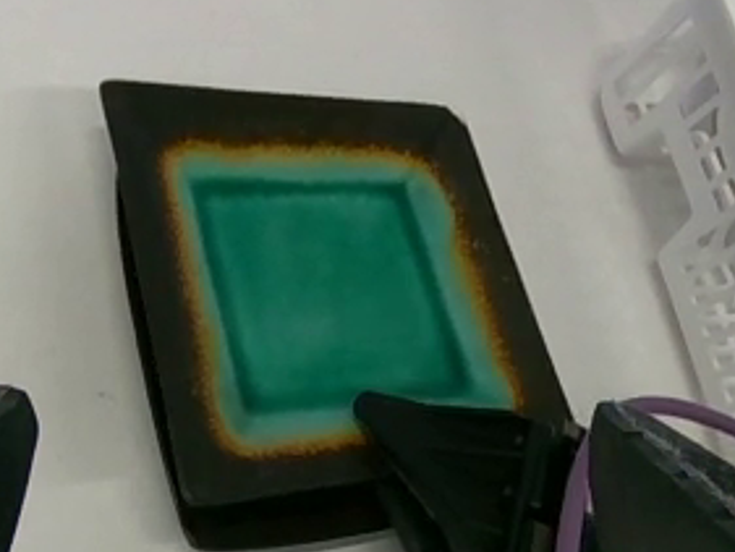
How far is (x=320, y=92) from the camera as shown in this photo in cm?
58.2

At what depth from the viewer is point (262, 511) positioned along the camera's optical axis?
0.445 m

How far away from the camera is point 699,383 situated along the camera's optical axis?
2.035 feet

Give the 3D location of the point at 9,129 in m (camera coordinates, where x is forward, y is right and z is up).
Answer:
(0.489, -0.172, 0.070)

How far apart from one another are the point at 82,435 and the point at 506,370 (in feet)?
0.696

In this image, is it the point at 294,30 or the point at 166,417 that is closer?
the point at 166,417

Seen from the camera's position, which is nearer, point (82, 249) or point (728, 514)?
point (728, 514)

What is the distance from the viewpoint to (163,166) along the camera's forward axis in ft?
1.581

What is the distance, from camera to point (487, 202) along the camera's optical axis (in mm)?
561

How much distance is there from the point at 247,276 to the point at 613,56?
1.143 ft

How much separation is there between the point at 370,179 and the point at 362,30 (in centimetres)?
12.4

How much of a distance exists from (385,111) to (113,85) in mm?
145

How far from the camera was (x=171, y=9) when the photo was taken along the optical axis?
56.0cm

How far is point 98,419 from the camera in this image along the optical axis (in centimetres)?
45.3

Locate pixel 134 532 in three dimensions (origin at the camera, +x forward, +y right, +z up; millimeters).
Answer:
(440, -101, -111)

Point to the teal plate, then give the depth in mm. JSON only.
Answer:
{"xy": [323, 281], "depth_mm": 508}

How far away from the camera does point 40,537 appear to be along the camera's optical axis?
1.383 feet

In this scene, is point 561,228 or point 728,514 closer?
point 728,514
